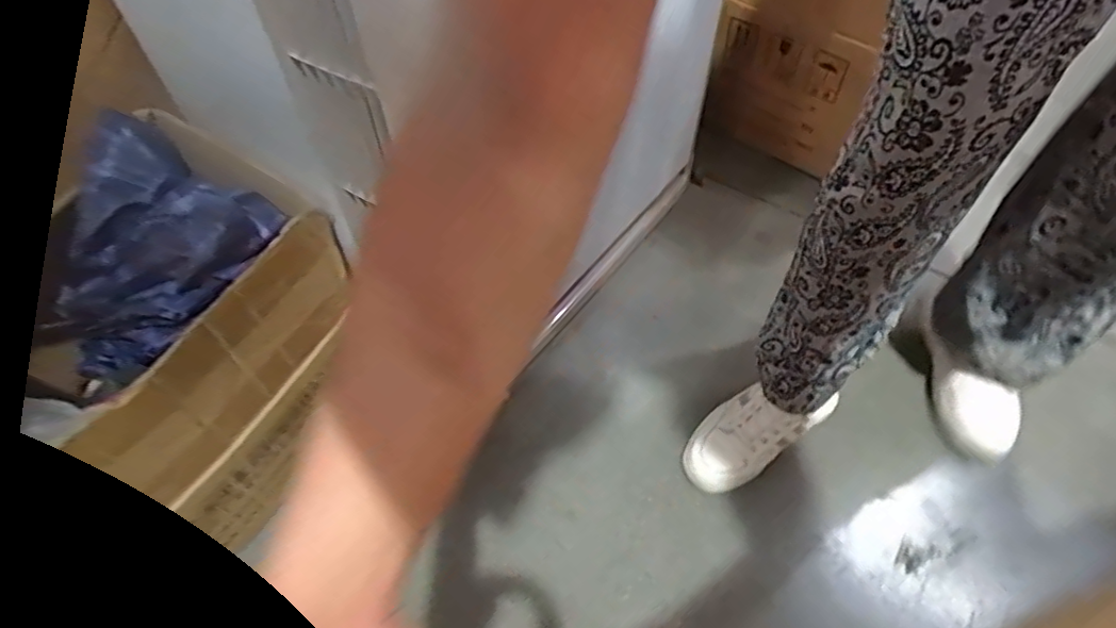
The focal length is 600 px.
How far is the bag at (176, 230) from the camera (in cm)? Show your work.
Opposite edges: (169, 138), (32, 348)
Actual size ~ 24.3 cm
Size in pixels = sqrt((169 - 32)**2 + (348 - 138)**2) = 251 px
Depth = focal length * actual size / size in pixels = 600 * 24.3 / 251 = 58.1 cm
